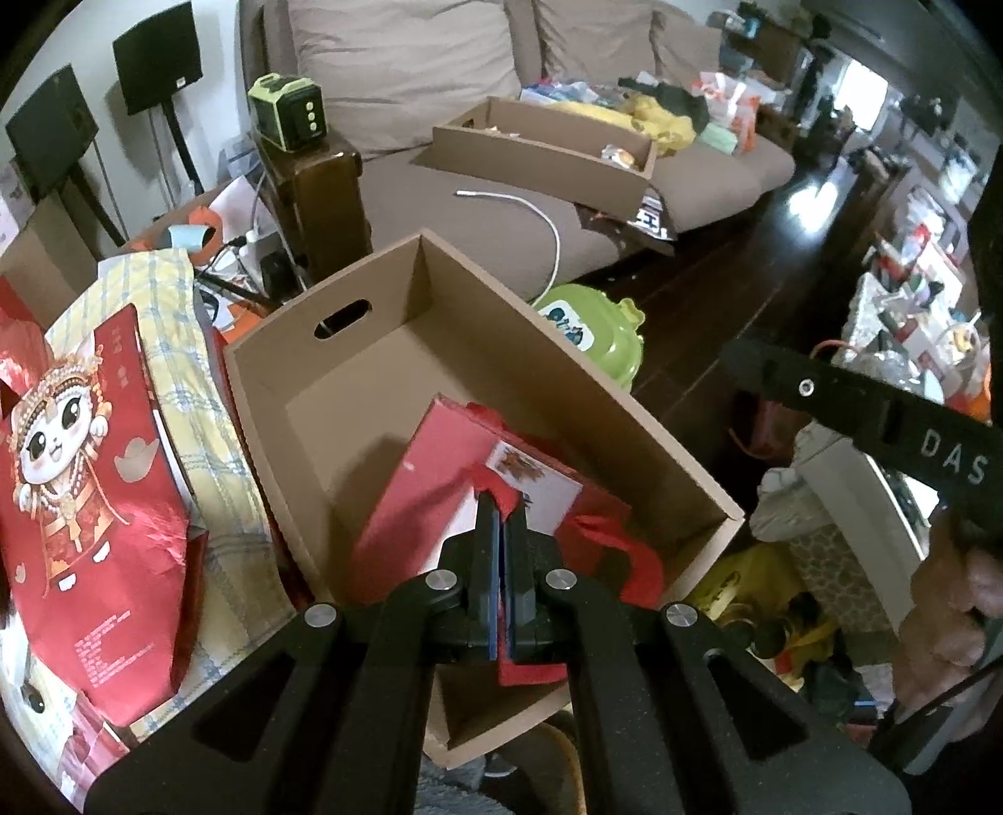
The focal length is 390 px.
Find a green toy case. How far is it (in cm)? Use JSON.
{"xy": [596, 326], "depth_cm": 54.6}
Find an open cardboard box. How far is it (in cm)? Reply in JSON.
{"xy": [351, 389], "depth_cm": 40.3}
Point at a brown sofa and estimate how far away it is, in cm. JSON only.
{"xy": [502, 251], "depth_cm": 51.7}
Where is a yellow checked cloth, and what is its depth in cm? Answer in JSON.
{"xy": [182, 352], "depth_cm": 18.9}
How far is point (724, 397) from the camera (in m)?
0.900
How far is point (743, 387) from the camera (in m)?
0.119
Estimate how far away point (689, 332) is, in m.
1.008
